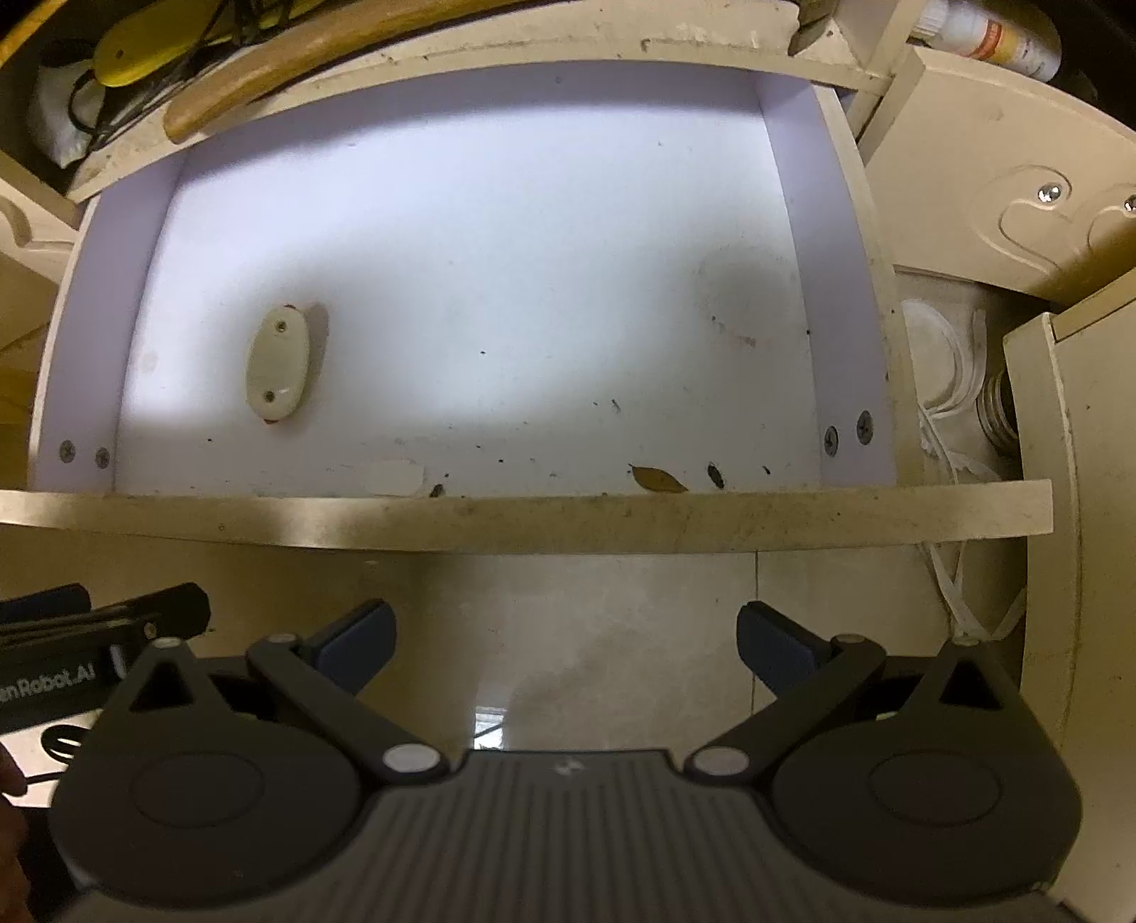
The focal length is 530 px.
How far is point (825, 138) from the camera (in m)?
0.173
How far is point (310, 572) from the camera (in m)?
0.324
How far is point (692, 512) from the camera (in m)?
0.134
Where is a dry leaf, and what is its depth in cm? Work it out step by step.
Position in the image: (652, 478)
Edge pixels: (633, 477), (680, 482)
Span in pixels = sqrt((680 - 633)**2 + (482 - 477)**2) = 47 px
Physical span ~ 2.0 cm
Distance from the camera = focal length * physical span / span in pixels = 530 * 2.0 / 47 = 22.6 cm
